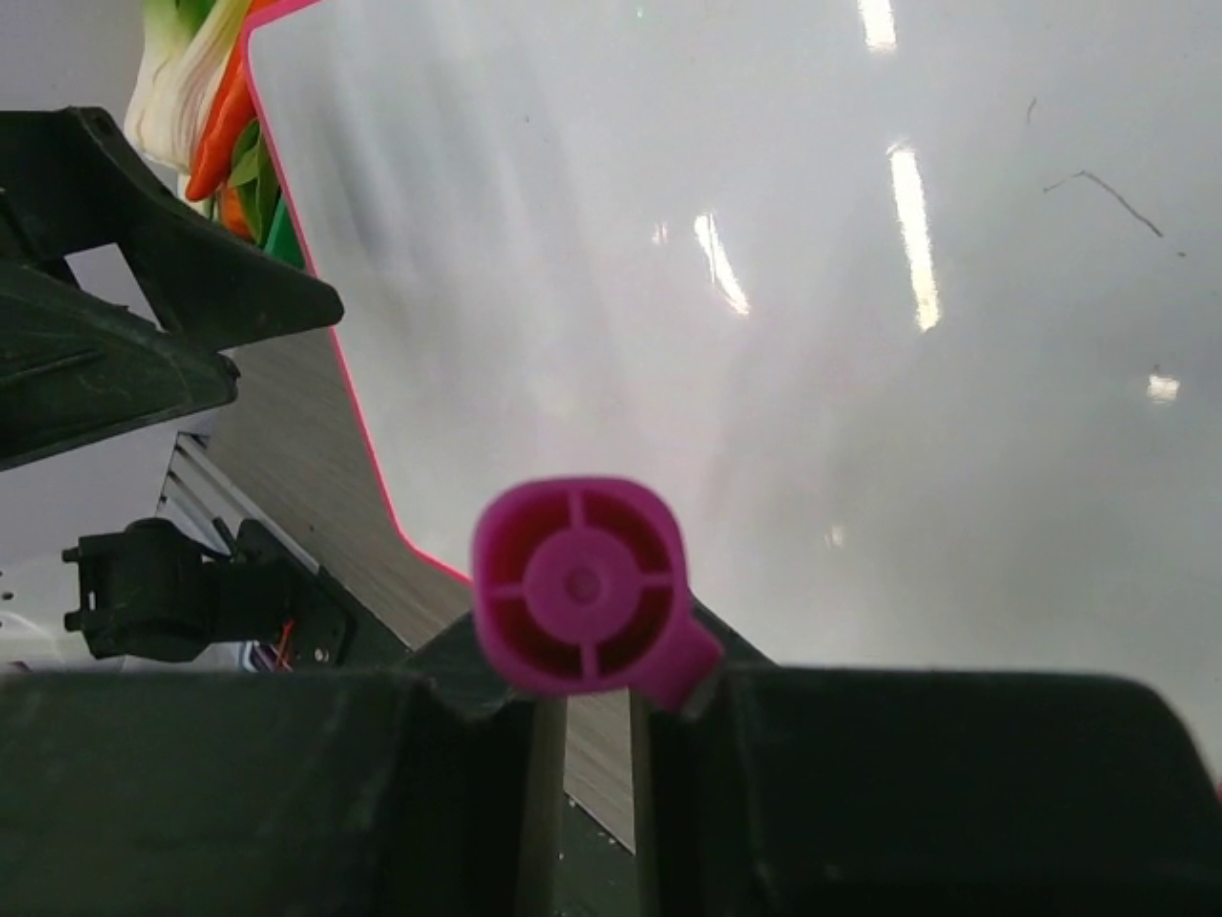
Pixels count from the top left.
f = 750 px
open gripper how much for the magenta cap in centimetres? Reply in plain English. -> The span of the magenta cap from edge to edge is 1.8 centimetres.
